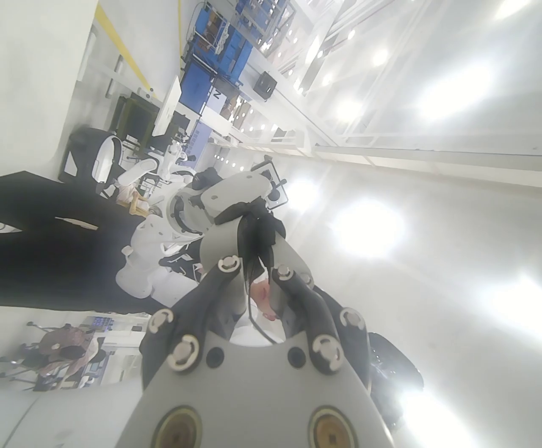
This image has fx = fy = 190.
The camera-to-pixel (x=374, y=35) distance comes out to 5.2 m.
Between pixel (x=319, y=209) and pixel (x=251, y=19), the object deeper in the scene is pixel (x=319, y=209).
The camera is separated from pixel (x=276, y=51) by 5.2 m.
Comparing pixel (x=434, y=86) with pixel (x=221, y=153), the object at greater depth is pixel (x=221, y=153).
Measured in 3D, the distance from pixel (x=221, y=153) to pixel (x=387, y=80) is 5.5 m.
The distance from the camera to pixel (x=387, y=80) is 4.8 m.
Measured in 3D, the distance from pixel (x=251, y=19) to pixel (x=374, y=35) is 3.6 m.
